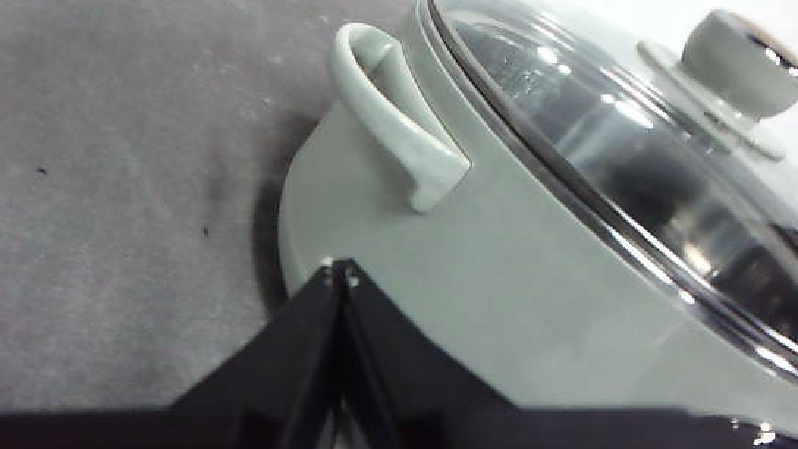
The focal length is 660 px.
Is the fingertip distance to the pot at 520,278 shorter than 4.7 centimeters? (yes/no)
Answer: no
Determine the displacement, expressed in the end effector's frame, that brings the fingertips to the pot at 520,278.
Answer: right: 5.3 centimeters, then down: 3.3 centimeters, then forward: 5.6 centimeters
